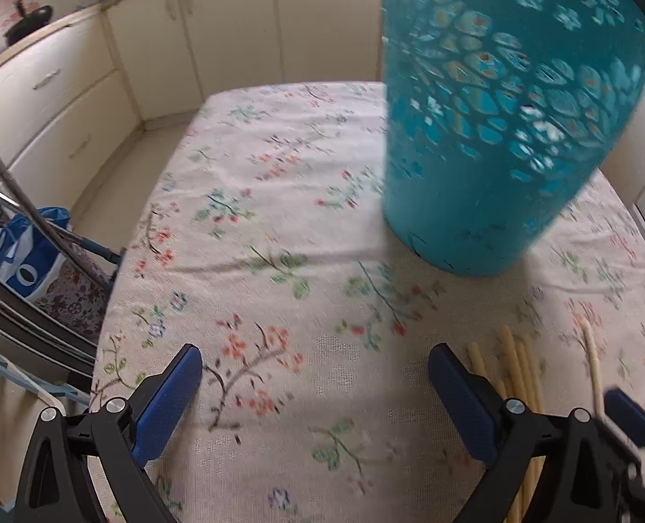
[INFO] camera-to-point at column 201, row 268 distance (cm): 14
[INFO] the point at column 507, row 285 or the point at column 82, row 296 in front: point at column 507, row 285
[INFO] Distance (the point at column 507, row 285, the point at column 82, row 296) (cm): 72
[INFO] far object the point at column 323, row 138 vs the point at column 346, row 351: point at column 323, row 138
